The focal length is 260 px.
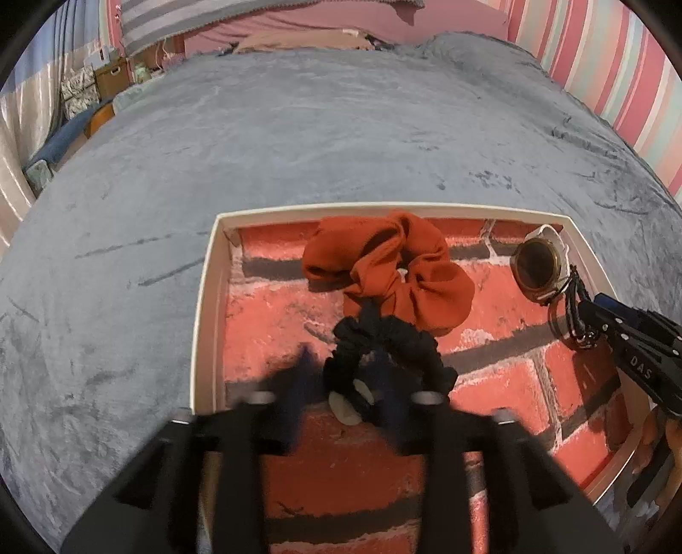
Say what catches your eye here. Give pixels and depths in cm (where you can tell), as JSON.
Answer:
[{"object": "black scrunchie", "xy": [396, 340], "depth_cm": 12.2}, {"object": "white strap", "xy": [554, 234], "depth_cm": 18.6}, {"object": "grey blanket", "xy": [297, 128], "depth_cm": 29.7}, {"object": "shallow white tray", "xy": [204, 299], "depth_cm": 12.1}, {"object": "black braided bracelet", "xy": [576, 311]}, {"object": "orange scrunchie", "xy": [392, 268], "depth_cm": 12.8}]

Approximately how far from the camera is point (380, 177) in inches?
9.50

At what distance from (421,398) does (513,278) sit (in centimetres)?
16.5

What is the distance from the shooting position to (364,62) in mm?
633

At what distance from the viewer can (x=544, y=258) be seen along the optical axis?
0.156 metres

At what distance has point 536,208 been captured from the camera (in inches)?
9.89

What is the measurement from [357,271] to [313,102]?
0.372m

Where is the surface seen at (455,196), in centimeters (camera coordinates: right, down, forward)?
(11.4, -8.3, 23.6)

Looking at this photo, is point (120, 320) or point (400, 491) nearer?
point (400, 491)

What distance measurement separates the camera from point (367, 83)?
1.492 feet

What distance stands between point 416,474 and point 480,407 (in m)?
0.055

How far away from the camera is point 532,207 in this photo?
0.250 m

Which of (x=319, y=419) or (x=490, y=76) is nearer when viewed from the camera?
(x=319, y=419)

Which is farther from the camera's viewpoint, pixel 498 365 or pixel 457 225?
pixel 457 225

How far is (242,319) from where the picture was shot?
0.490 feet

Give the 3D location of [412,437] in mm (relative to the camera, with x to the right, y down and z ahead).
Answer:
(19, 43, 61)

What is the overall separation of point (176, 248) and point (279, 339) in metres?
0.116

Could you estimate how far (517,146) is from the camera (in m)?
0.362
